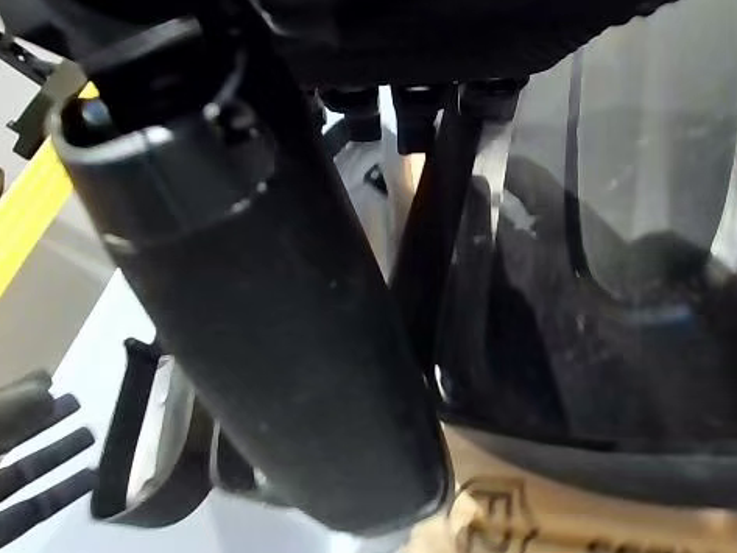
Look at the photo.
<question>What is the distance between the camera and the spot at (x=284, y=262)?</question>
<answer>Somewhere near 63 mm.</answer>
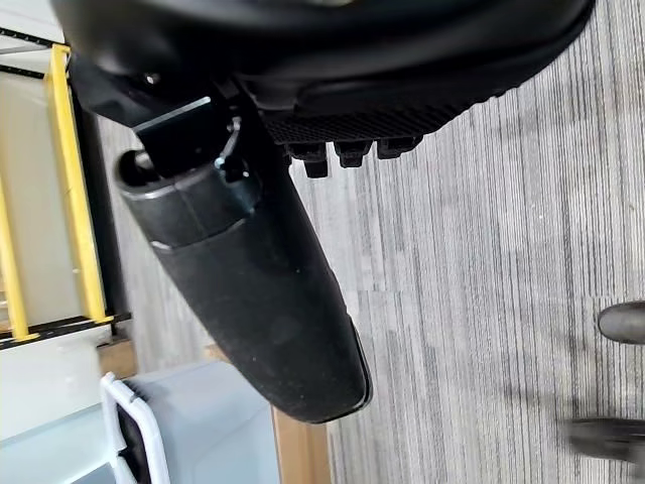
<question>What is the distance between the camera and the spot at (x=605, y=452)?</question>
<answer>Somewhere near 502 mm.</answer>
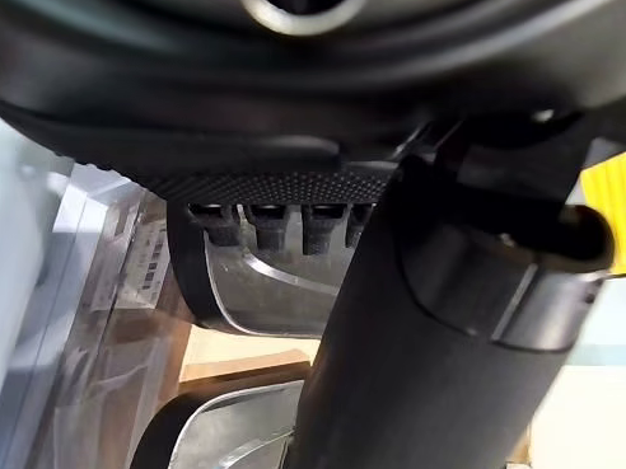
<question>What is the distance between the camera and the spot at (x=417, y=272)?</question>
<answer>Somewhere near 58 mm.</answer>
